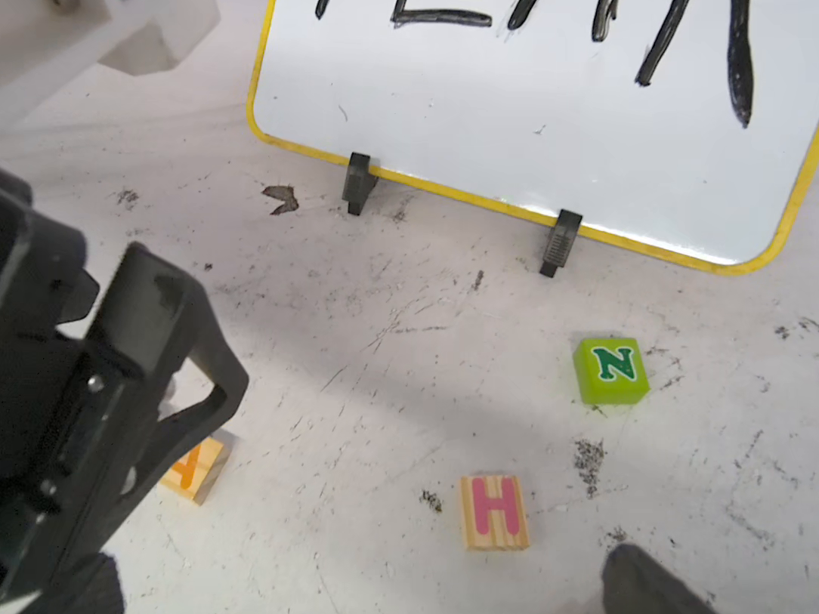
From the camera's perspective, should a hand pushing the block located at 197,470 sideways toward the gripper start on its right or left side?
Left.
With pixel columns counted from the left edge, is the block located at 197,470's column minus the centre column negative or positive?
Negative.
